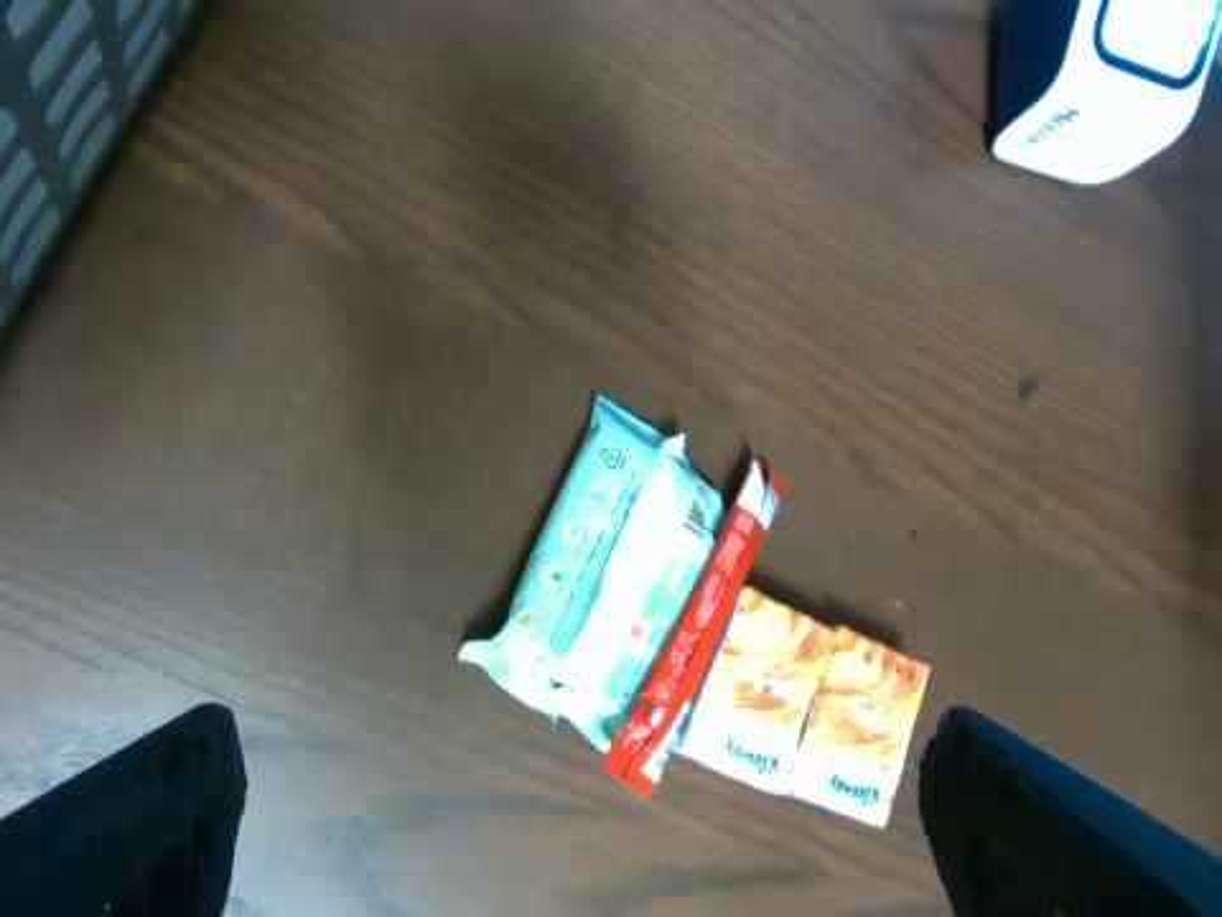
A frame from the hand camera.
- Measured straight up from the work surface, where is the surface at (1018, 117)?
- 29 millimetres
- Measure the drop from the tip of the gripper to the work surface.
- 246 millimetres
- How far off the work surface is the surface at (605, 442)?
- 17 millimetres
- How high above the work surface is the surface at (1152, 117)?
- 58 millimetres
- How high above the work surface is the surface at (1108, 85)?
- 61 millimetres
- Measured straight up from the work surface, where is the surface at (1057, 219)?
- 0 millimetres
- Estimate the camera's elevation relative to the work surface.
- 340 millimetres
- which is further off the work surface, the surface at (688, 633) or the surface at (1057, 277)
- The surface at (688, 633)
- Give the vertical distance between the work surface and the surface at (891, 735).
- 28 millimetres
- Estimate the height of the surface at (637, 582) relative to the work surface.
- 24 millimetres
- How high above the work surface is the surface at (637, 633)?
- 26 millimetres
